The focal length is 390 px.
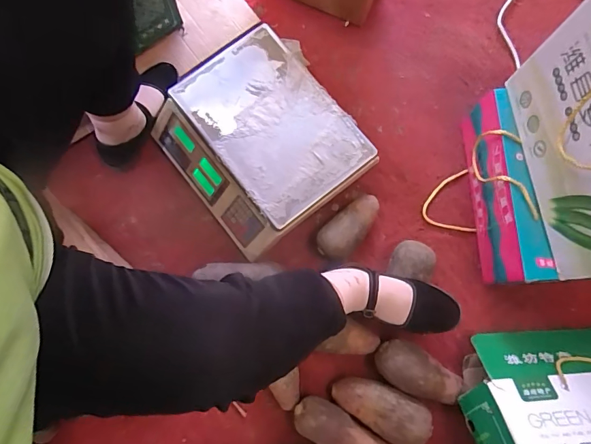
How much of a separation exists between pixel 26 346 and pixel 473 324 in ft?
2.319

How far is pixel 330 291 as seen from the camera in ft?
1.806

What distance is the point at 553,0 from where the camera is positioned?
87.1 cm

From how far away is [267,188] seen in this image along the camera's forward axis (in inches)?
27.05

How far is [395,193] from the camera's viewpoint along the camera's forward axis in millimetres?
798

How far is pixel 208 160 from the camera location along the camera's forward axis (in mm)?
730

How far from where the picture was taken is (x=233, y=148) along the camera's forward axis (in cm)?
70.3

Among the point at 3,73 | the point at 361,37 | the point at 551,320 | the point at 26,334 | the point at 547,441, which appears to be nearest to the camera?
the point at 26,334

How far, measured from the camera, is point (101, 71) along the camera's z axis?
640 millimetres

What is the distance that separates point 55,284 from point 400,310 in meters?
0.485

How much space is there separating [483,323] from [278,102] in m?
0.565

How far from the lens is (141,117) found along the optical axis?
727 millimetres

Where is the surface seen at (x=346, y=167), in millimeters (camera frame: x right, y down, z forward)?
(90, -96, 694)

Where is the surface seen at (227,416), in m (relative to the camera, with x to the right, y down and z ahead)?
(-0.124, 0.356, 0.718)

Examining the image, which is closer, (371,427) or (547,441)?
(547,441)

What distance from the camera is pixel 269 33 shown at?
0.749 m

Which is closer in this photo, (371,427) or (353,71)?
(371,427)

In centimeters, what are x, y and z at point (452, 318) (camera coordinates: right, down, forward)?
(25.6, 15.7, 63.8)

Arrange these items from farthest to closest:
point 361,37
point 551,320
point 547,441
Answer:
point 361,37
point 551,320
point 547,441

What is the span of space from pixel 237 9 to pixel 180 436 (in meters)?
0.886

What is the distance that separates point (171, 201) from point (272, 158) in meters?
0.237

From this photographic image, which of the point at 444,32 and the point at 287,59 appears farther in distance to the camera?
the point at 444,32

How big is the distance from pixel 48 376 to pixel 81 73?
0.502 metres
